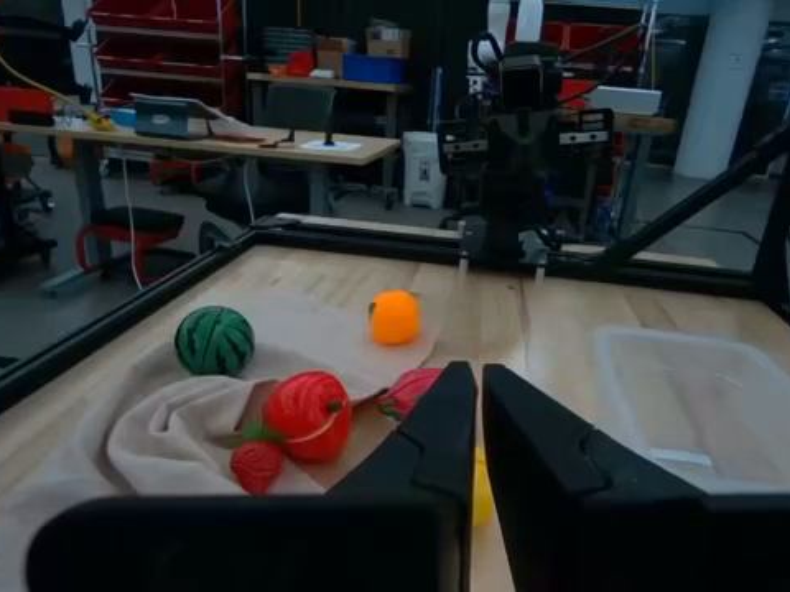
Someone behind the camera has a finger on the small red strawberry at pixel (255, 461). Should I tell them to slide it left or right to reach the orange at pixel (395, 306)?

right

In top-left-origin pixel coordinates, would checking whether the y of the green striped ball exceeds the y of the small red strawberry at pixel (255, 461) return true?

no

If I drag the green striped ball straight away from the orange at pixel (395, 306), which way does it move in the image, right or left?

left

A gripper heading camera-right to come level with the small red strawberry at pixel (255, 461) halts here. Which error is this, stopped short or overshot?

overshot

If a marble started at the beige cloth at pixel (142, 449) and rolled straight toward the left edge of the photo, would it cross the photo's centre line?

no

If the gripper was sweeping leftward in the camera view to line up with the green striped ball and stopped now, which describes its error, overshot or stopped short?

stopped short

